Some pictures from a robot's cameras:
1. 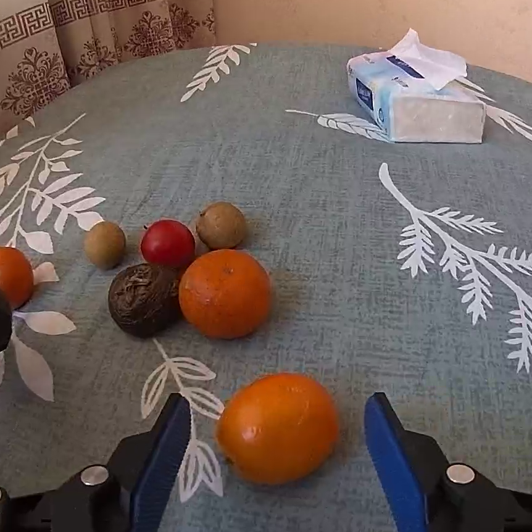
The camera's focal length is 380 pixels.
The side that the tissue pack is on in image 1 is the right.
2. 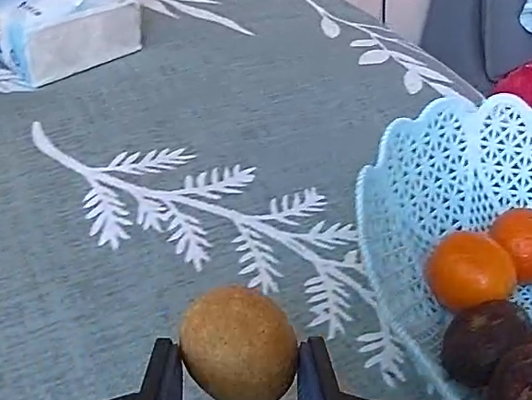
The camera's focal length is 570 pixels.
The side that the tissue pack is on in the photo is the left.
